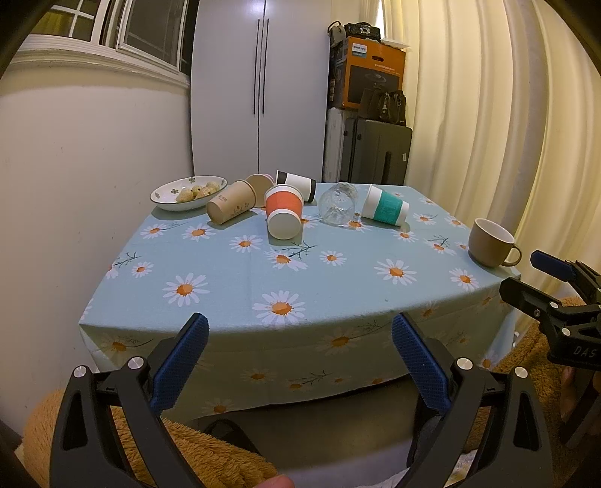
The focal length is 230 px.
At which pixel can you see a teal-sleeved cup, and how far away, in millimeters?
(385, 205), 434 millimeters

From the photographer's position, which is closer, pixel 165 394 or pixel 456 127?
pixel 165 394

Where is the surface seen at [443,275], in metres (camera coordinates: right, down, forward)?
(0.232, 0.040, 0.326)

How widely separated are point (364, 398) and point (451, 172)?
1163 millimetres

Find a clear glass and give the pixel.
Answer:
(339, 204)

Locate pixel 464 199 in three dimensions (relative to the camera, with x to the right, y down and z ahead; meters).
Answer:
(0.826, -0.263, 0.942)

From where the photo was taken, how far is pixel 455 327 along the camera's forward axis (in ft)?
1.09

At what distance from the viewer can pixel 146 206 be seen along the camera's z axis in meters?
0.88

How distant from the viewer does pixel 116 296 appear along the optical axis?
24.6 cm

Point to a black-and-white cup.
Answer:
(297, 181)

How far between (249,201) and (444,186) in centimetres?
114.5

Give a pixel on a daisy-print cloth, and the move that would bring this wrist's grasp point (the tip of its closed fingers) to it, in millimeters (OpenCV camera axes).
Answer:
[301,277], offset (-1, 1, 181)

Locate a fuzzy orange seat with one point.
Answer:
(210, 454)

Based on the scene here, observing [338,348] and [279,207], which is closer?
[338,348]

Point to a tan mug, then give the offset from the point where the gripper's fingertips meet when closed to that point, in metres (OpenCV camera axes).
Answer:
(490, 243), offset (0.344, -0.049, 0.188)

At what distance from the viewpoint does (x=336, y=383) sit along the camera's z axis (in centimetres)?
35.5

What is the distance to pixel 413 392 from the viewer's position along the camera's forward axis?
541mm

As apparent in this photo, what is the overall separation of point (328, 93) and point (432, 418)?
191.3 centimetres

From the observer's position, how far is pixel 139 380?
0.178 ft

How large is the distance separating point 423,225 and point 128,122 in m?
1.08

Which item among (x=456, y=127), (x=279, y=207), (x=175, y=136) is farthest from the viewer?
(x=175, y=136)

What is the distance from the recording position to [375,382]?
0.39m

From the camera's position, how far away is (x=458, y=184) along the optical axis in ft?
3.25
